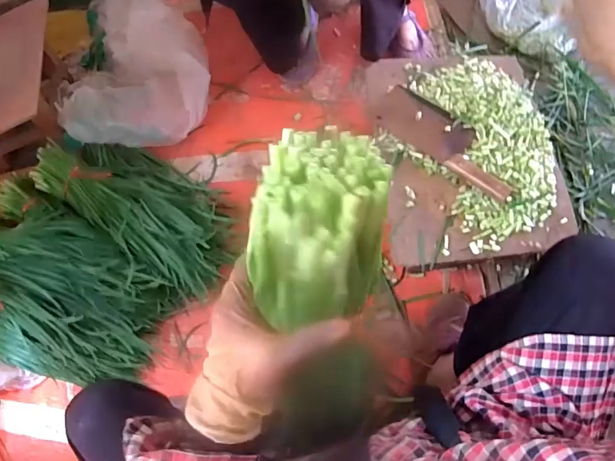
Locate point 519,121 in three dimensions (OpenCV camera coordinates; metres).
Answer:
(0.381, -0.198, 0.815)

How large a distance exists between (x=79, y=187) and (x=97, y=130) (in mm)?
130

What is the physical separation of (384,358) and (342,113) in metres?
0.53

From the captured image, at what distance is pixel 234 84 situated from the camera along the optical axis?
1.12 m

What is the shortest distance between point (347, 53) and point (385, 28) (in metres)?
0.14

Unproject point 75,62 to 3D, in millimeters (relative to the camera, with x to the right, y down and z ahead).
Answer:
(-645, -460, 1195)

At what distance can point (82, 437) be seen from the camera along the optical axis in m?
0.42

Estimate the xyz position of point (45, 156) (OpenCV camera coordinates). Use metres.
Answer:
(-0.568, -0.157, 0.950)

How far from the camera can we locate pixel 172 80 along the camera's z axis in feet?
3.31

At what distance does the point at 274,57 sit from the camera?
106.7cm

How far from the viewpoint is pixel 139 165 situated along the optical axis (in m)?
0.98

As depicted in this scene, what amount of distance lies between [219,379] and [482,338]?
40.4 cm

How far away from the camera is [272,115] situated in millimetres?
1046

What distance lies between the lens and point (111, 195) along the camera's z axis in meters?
0.87

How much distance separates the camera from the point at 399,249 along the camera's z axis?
2.521 feet

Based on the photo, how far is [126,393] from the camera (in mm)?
446
